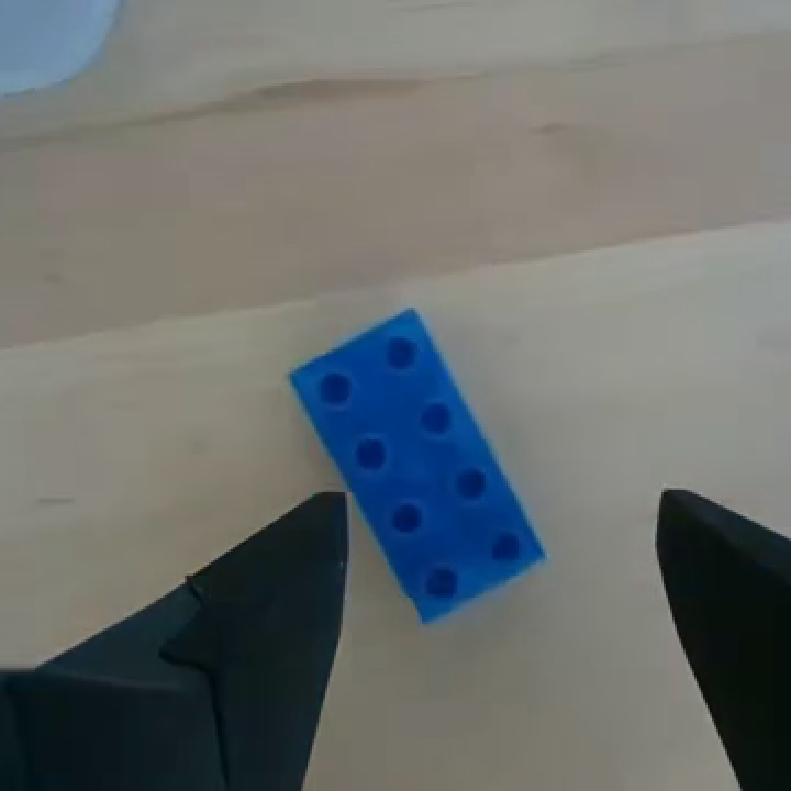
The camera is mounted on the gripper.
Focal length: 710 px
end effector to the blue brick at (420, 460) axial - 2.0 in
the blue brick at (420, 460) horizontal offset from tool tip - 0.5 in left
